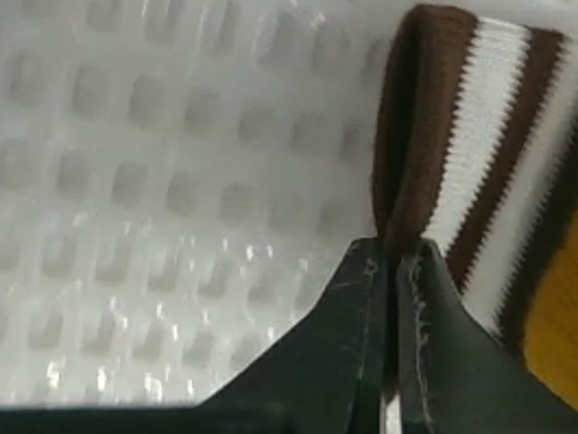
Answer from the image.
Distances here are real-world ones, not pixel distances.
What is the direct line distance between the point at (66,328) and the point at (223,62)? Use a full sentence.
The distance from the point at (66,328) to the point at (223,62) is 5.9 cm.

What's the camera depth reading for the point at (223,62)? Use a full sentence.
The distance from the camera to the point at (223,62) is 14.7 cm.

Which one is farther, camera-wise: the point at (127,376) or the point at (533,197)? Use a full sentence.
Of the point at (127,376) and the point at (533,197), the one sitting further away is the point at (127,376).

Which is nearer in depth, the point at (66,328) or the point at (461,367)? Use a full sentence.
Between the point at (66,328) and the point at (461,367), the one closer to the camera is the point at (461,367).

